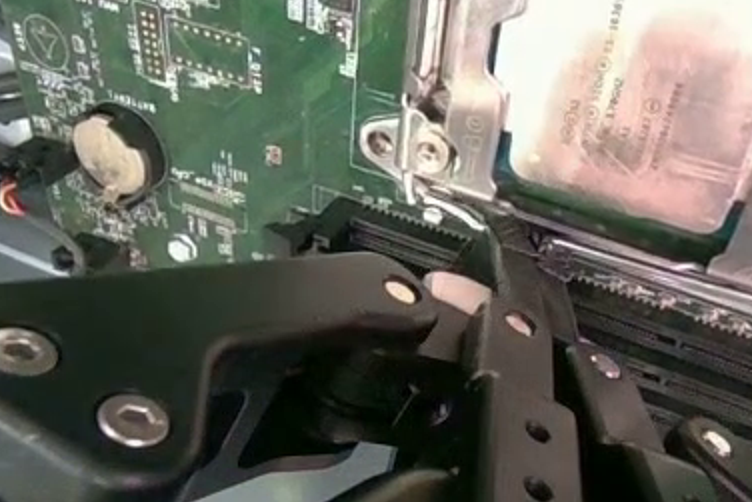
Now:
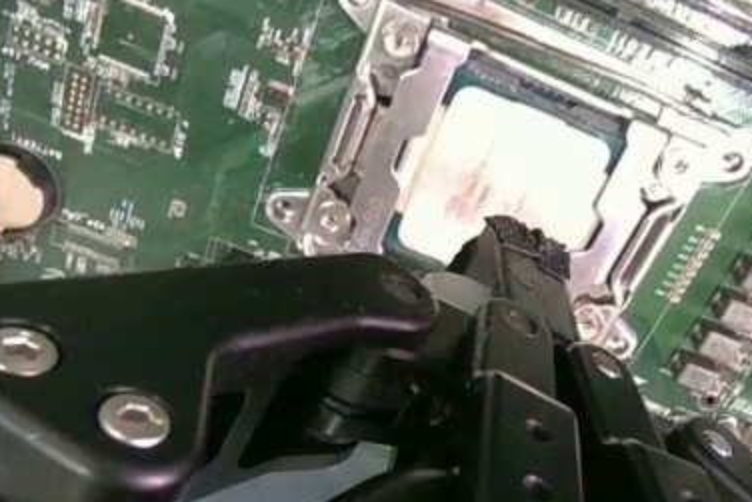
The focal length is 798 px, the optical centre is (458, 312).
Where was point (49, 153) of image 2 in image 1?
[143, 106]
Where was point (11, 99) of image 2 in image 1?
[97, 51]
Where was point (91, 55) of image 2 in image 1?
out of view
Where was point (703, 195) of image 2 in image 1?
out of view
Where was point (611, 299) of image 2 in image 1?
out of view
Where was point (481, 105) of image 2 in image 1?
out of view
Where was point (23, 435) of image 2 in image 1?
on the gripper
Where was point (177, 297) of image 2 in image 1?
on the gripper
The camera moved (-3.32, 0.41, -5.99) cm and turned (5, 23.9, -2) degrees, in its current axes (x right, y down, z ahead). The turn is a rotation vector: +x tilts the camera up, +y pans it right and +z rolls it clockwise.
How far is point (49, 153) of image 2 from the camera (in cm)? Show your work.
Same point in image 1: (143, 106)
Lens distortion: small
Corrected for the turn = (143, 106) rotated by (-5, -23.9, 2) degrees = (-327, 106)
Shift in x = -327 - 49 = -376 px
Pixels from centre = -327 - 458 = -785 px
Depth = (focal length × move right - pixels from centre × move ahead) / shift = (798 × (-3.32) - (-785) × (-5.99)) / (-376) = (-2649.36 - 4702.15) / (-376) = -7351.51 / (-376) = 19.6 cm
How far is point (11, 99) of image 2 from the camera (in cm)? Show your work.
Same point in image 1: (97, 51)
Lens distortion: small
Corrected for the turn = (97, 51) rotated by (-5, -23.9, 2) degrees = (-399, 26)
Shift in x = -399 - 11 = -410 px
Pixels from centre = -399 - 458 = -857 px
Depth = (focal length × move right - pixels from centre × move ahead) / shift = (798 × (-3.32) - (-857) × (-5.99)) / (-410) = (-2649.36 - 5133.43) / (-410) = -7782.79 / (-410) = 19.0 cm
